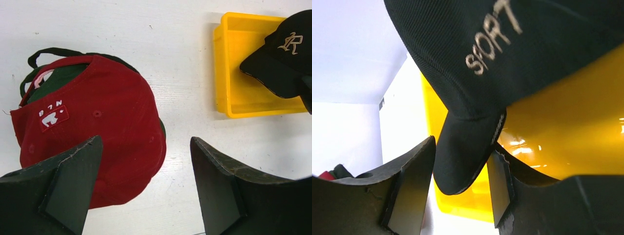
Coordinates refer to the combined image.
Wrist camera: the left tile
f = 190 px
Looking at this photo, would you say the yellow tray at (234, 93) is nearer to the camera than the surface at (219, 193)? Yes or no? no
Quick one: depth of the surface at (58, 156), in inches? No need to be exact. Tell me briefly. Seen from the camera, the surface at (58, 156) lies at a depth of 4 inches.
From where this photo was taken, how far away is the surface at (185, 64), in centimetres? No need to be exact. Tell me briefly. The camera sees the surface at (185, 64) at a depth of 48 centimetres.
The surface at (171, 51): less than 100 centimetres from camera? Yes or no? yes
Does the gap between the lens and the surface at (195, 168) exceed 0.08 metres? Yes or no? yes
